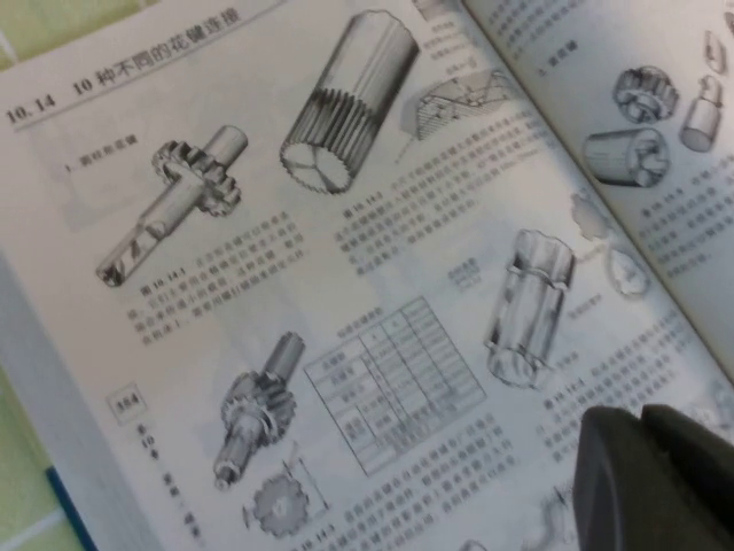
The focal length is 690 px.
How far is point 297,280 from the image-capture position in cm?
20.4

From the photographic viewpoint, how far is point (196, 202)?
20.6cm

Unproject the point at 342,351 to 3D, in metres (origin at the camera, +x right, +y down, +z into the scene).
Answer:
(-0.006, 0.020, 0.201)

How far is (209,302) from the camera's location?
0.20 m

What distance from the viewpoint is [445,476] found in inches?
7.74

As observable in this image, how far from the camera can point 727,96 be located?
210 mm

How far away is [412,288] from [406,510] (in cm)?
6.3

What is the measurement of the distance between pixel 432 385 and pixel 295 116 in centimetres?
9.3

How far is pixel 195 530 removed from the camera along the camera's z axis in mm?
184

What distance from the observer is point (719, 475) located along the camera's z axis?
0.09 m

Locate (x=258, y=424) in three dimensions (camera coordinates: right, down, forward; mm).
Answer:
(-29, 39, 193)

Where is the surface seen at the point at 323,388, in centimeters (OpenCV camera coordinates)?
(-1.1, 3.0, 19.8)

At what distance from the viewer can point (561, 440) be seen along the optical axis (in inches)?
8.06

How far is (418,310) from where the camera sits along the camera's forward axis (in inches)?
8.16

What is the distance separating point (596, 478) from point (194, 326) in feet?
0.42

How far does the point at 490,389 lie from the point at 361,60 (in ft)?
0.37

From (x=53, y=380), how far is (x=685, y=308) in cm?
18.9
